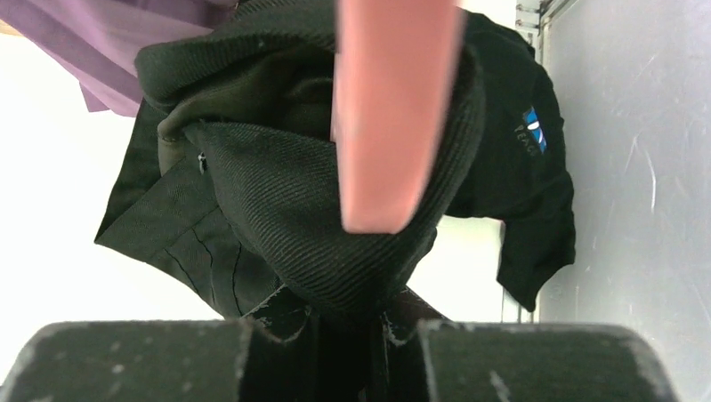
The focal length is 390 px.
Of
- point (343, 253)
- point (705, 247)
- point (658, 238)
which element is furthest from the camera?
point (658, 238)

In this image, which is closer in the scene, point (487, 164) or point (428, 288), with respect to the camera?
point (487, 164)

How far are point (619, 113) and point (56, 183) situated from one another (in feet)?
2.520

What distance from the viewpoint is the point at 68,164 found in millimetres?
526

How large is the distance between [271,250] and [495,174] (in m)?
0.473

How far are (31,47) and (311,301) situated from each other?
0.689 metres

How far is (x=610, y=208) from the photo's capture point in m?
0.507

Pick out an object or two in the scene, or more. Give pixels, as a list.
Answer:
- pink hanger [394, 107]

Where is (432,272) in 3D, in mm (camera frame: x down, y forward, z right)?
(105, 565, 112)

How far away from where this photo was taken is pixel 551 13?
2.241ft

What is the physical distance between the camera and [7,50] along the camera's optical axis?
0.539 m

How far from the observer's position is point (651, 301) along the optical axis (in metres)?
0.428

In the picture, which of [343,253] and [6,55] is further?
[6,55]

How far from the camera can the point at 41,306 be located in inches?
19.39

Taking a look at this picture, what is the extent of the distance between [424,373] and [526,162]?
52.9cm

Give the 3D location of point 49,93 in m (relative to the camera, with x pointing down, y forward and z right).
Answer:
(-0.152, 0.537, -0.434)

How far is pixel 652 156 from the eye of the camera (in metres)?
0.452

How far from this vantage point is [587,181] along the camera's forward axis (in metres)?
0.556
